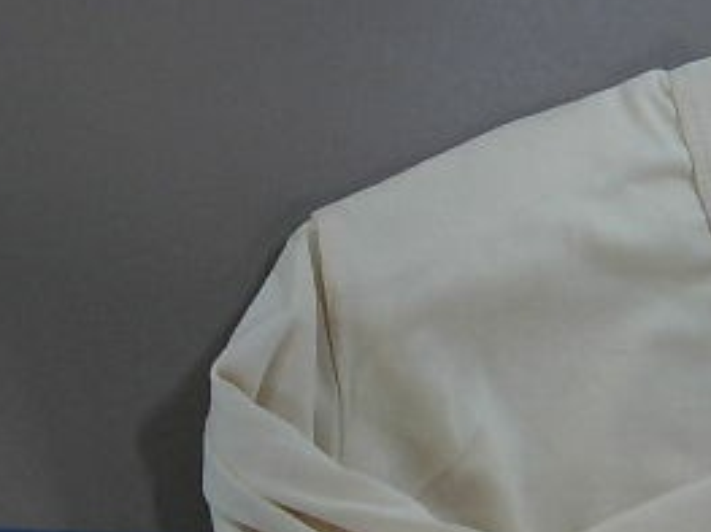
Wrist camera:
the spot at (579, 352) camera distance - 34.5 centimetres
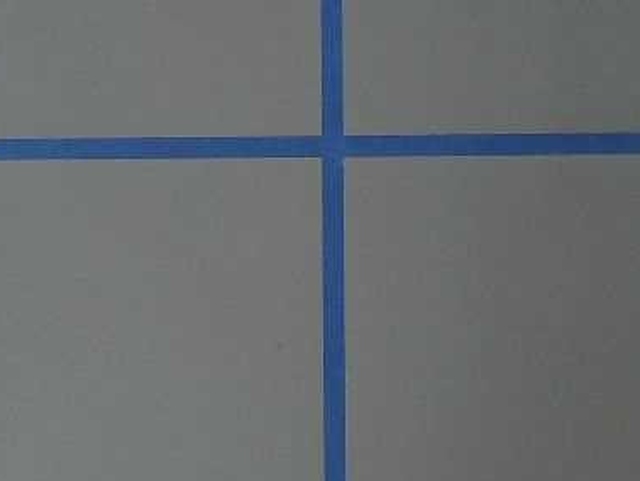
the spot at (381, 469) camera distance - 36.3 centimetres
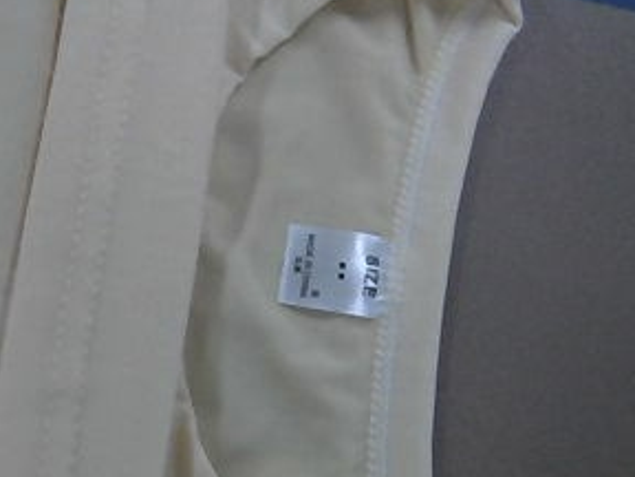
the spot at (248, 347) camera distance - 24.3 centimetres
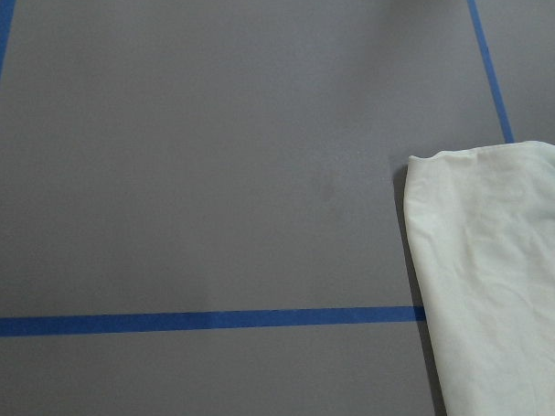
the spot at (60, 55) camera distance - 28.5 centimetres
